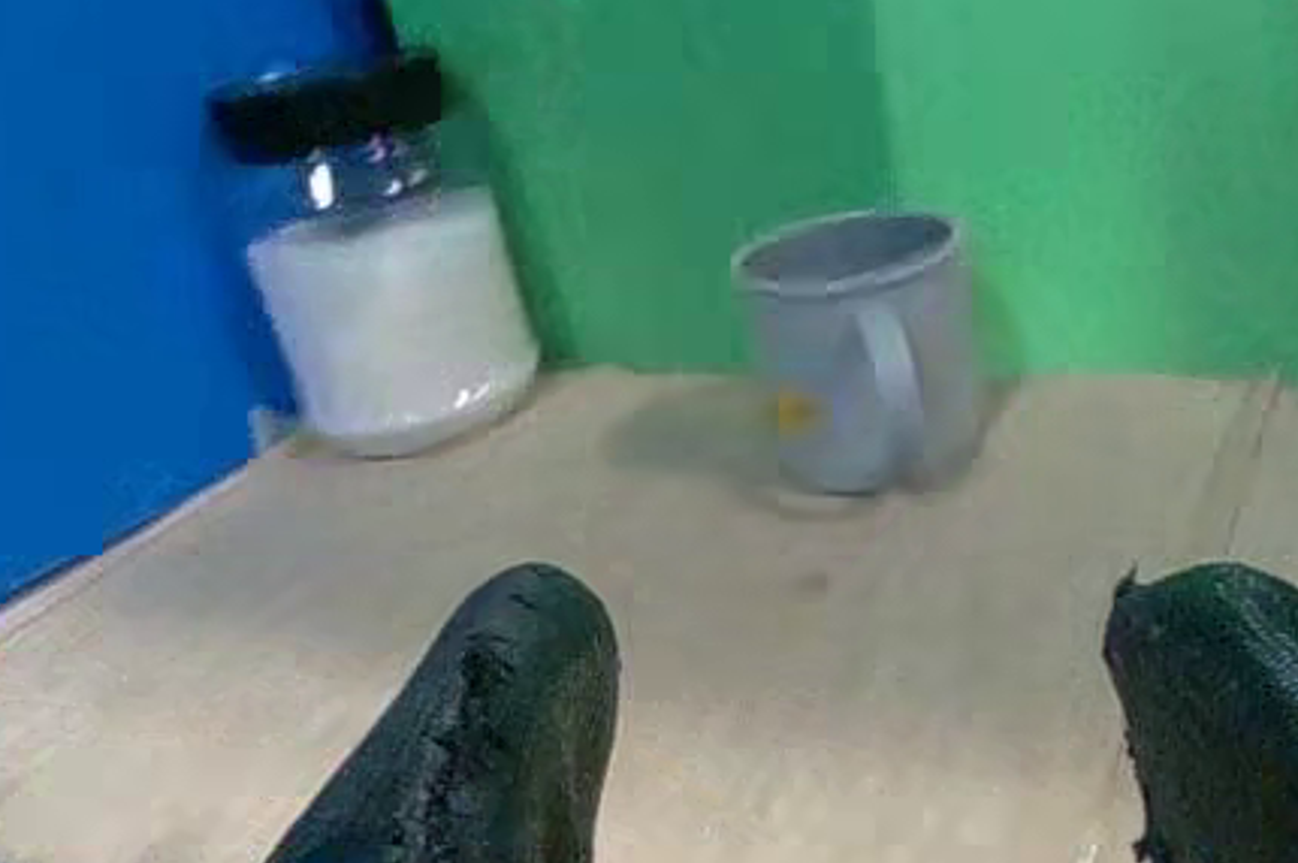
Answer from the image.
Query: I need the width of the mug at (861, 345). Tell me briefly.
Result: Probably around 7.8 cm.
